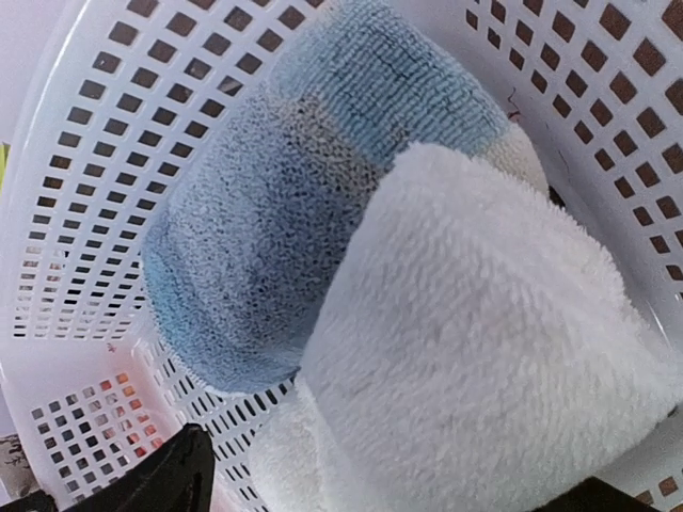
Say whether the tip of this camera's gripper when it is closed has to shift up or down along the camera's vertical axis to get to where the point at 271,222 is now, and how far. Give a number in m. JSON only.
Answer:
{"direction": "up", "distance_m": 0.063}

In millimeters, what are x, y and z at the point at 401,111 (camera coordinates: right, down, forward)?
(12, -32, 76)

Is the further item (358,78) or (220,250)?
(220,250)

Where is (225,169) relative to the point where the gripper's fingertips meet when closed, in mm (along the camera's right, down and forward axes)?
(-37, -79, 7)

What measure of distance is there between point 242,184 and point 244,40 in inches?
1.98

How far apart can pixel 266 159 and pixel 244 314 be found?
0.05 m

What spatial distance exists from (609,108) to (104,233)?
0.631 ft

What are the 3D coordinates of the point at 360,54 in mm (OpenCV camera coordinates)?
(3, -45, 73)

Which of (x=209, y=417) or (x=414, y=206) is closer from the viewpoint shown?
(x=414, y=206)

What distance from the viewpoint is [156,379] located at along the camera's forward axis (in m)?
0.22

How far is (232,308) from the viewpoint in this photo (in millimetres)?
108

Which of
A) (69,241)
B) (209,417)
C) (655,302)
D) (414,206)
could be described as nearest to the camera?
(414,206)

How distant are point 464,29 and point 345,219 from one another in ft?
0.29

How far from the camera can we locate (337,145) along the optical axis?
0.08 m

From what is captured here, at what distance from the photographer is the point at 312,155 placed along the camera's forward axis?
86 millimetres

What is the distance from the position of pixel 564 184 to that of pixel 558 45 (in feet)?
0.17

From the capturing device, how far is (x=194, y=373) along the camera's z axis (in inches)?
4.87

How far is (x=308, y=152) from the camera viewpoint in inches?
3.38

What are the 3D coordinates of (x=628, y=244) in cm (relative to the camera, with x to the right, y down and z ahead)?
(9.8, -0.3, 10.0)

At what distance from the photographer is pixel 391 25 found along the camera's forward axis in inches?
2.72

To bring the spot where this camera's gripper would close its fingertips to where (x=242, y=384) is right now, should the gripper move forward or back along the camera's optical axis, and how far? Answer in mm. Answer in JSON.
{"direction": "forward", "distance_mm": 32}

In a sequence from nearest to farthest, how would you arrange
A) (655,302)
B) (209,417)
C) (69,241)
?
(655,302), (69,241), (209,417)

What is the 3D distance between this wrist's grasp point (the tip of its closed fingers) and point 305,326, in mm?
39

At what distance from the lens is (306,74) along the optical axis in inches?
3.13

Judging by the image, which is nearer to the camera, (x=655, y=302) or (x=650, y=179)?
(x=650, y=179)

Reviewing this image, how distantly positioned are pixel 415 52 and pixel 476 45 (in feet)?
0.21

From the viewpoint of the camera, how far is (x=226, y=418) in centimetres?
18.8
